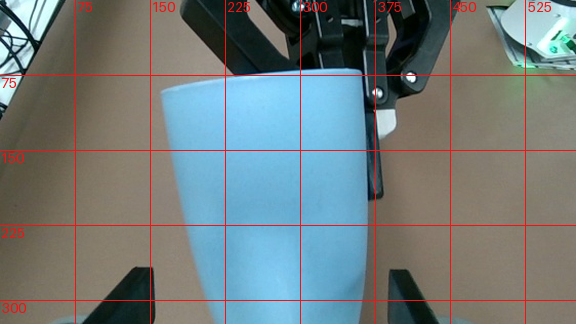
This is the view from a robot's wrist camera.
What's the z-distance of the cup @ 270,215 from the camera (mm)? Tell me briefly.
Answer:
Roughly 132mm.
